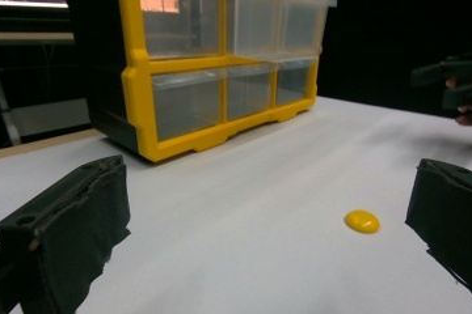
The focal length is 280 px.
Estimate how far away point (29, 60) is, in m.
1.591
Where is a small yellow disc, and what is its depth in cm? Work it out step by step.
Position in the image: (359, 219)
Endpoints: (345, 221), (378, 221)
Apparent size = 378 - 345 = 33 px
Physical size ≈ 2.9 cm
Distance = focal length * physical size / apparent size = 280 * 2.9 / 33 = 24.6 cm
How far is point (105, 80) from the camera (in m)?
0.338
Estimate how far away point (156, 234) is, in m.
0.230
